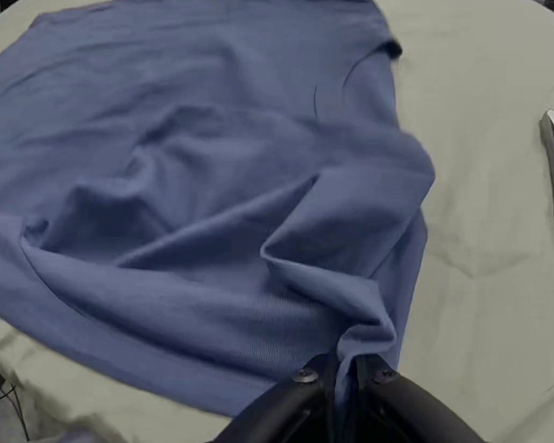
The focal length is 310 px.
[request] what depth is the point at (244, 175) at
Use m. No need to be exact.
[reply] 0.17 meters.
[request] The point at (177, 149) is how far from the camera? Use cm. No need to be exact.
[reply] I'd say 18 centimeters.
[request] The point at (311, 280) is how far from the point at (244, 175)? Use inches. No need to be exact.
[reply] The distance is about 3 inches.
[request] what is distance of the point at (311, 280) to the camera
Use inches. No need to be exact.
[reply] The camera is 5 inches from the point at (311, 280).
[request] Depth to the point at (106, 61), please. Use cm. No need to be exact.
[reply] The depth is 27 centimeters.
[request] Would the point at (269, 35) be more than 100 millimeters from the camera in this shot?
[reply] Yes.
